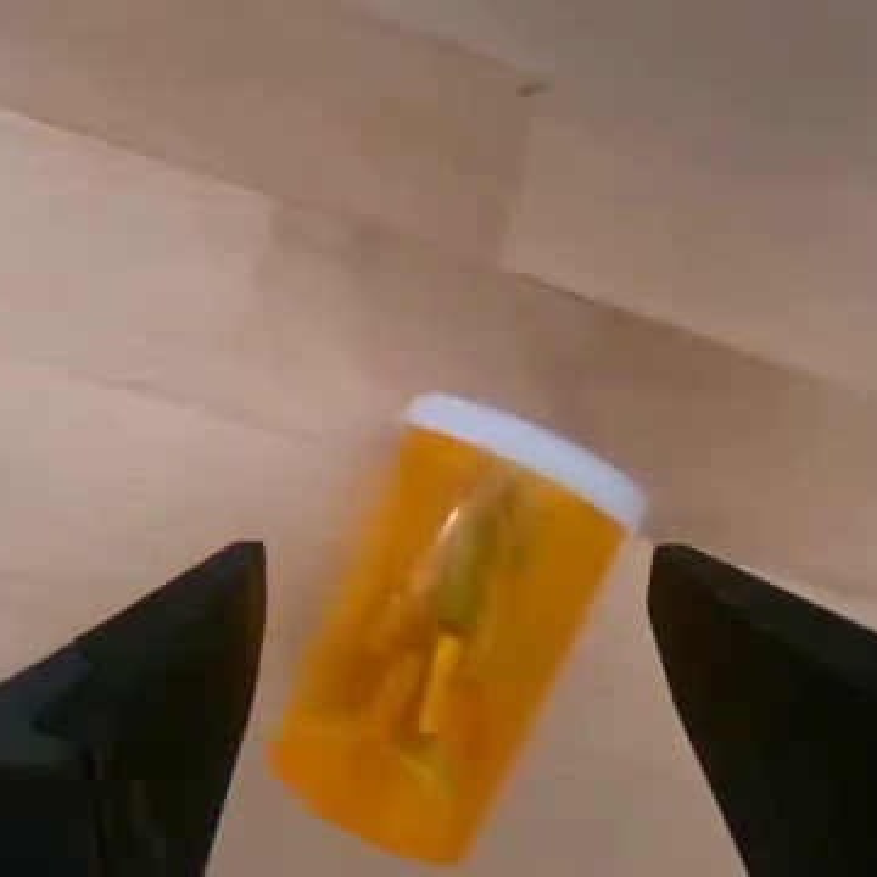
What's the distance from the claw tips to the small bottle located at [505, 520] (centimeters)? Reply in plain English.
=> 2.7 cm from the fingertips.
How far does the TCP still need to travel forward to reach the level of the white cap located at [451, 415] (centimeters)? Reply in plain English.
=> About 5.2 cm.
Robot, how far up or down in your own frame do you need to shift to line up with the white cap located at [451, 415] (centimeters)? Reply in plain English.
=> Just 0.6 cm up.
